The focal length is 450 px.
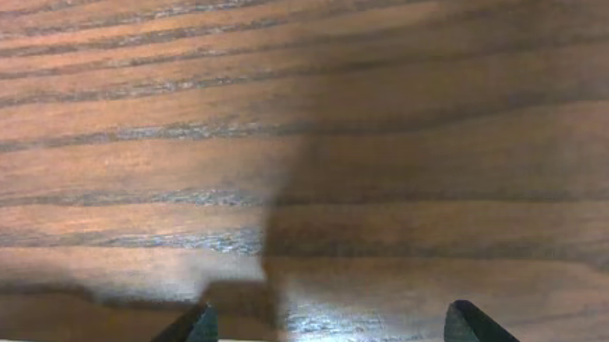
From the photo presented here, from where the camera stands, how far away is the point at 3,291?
13.2 centimetres

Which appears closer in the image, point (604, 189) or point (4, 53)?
point (604, 189)

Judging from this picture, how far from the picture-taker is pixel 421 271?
117mm

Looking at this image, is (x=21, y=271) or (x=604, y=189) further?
(x=21, y=271)

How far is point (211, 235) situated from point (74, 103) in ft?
0.17

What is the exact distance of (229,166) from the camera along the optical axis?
0.403 feet

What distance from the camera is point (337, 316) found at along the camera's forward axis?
0.392ft

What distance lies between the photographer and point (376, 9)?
11.7cm

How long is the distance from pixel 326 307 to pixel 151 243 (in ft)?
0.17

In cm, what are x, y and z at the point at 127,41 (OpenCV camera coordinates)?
(-4.8, -3.6, 12.6)

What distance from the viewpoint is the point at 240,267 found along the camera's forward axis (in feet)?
0.40

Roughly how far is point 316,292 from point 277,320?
0.01 metres

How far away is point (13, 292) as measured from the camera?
132mm

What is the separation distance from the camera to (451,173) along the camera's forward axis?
4.53 inches

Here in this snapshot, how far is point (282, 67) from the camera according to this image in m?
0.12

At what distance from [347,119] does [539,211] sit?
0.06m

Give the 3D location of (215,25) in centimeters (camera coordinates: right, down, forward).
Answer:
(-2.4, -3.9, 12.3)

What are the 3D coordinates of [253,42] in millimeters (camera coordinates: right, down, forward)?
(-13, -34, 121)

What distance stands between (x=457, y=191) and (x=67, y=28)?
0.12 m

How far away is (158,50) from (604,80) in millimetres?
116
